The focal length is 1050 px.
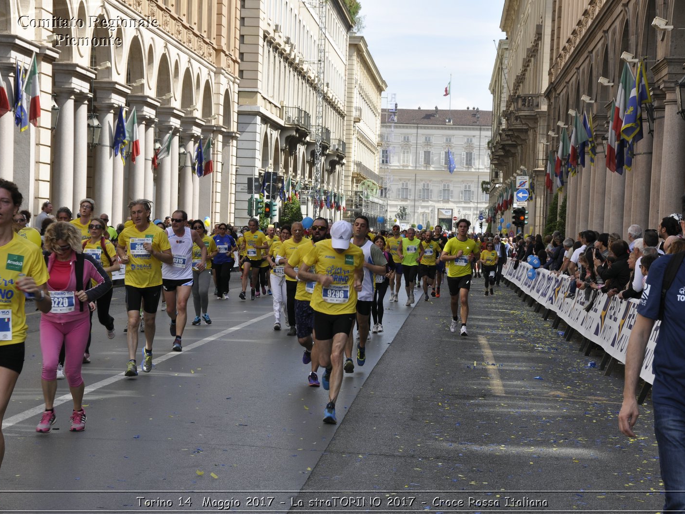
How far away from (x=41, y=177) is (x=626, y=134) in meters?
14.4

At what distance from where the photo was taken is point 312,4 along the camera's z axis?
7275 centimetres

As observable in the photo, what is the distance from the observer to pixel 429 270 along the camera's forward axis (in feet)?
93.4

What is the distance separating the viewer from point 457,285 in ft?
57.6

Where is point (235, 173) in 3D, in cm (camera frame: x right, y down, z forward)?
(-518, -403, 5047)

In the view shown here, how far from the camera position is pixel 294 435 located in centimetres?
820

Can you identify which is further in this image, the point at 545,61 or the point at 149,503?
the point at 545,61

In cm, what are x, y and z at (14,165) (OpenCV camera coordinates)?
(-797, -223, 2545)

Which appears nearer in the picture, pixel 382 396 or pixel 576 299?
pixel 382 396

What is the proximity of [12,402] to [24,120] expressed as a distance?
15895mm

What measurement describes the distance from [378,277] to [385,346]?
86.3 inches

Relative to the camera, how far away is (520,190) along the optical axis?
1705 inches

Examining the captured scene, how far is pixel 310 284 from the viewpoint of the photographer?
11.4m

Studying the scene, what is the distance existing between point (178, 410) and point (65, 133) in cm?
2134

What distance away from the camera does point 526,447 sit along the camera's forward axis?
8.06 m

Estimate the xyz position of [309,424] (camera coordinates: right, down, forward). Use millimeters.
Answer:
(-278, 1395, 8727)

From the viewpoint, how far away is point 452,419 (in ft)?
30.3

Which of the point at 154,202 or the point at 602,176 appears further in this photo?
the point at 154,202

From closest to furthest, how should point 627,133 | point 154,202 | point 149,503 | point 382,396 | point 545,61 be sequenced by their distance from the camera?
point 149,503 → point 382,396 → point 627,133 → point 154,202 → point 545,61

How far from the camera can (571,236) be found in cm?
3990

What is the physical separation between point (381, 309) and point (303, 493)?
1140 cm

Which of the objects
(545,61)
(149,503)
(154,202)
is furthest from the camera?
(545,61)

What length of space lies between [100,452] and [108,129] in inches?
1044
